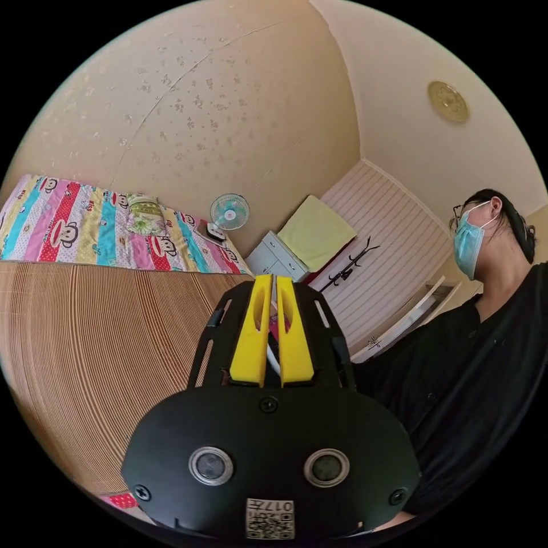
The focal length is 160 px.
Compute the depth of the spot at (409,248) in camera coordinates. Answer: 224.0 cm
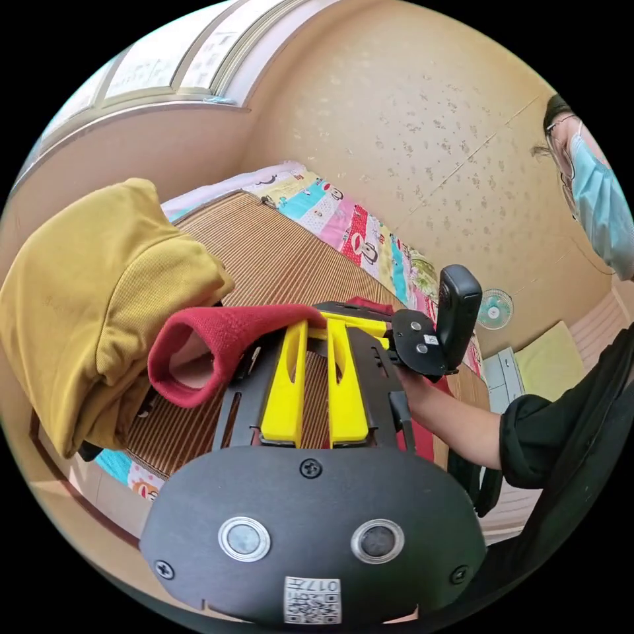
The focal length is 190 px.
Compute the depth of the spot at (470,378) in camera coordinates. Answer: 107.6 cm
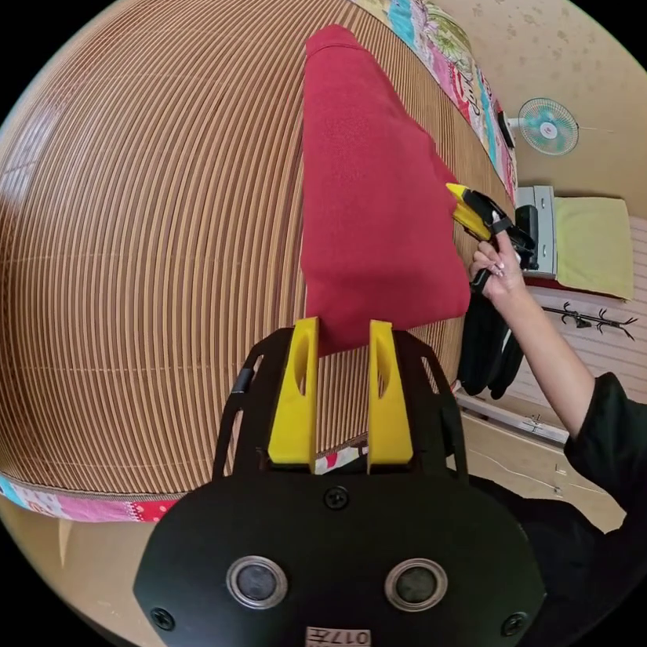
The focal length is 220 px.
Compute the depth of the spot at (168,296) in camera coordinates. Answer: 17.2 cm
